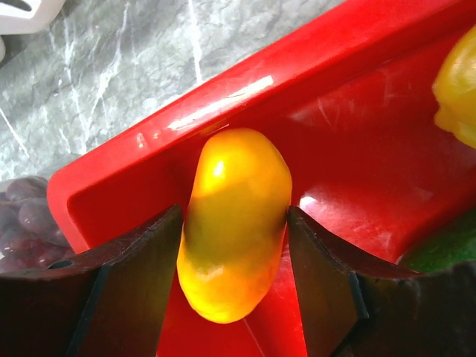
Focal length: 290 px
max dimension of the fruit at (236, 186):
9.4 cm
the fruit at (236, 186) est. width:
4.8 cm
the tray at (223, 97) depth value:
9.8 cm
